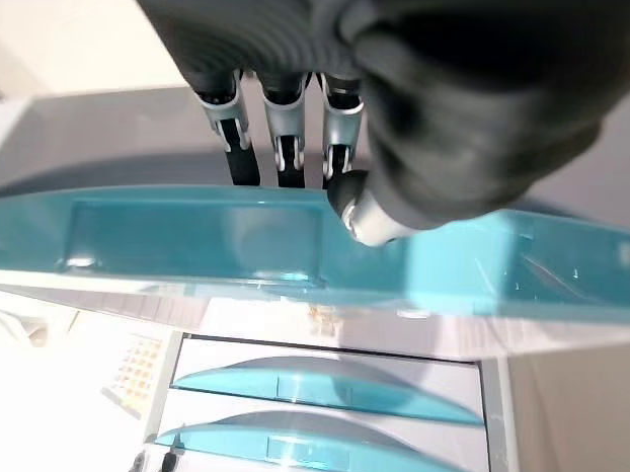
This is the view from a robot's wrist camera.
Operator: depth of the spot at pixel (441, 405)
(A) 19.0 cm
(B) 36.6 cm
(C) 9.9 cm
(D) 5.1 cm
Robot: (B)
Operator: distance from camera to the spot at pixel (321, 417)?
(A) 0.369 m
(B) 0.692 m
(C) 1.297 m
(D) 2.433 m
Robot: (A)
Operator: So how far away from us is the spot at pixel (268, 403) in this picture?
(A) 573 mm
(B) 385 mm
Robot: (B)
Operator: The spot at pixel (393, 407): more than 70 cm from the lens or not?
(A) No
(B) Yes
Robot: (A)
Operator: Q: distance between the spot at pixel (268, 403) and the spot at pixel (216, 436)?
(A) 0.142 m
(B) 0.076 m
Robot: (B)
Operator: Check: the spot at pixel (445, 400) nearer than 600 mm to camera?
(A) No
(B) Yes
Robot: (B)
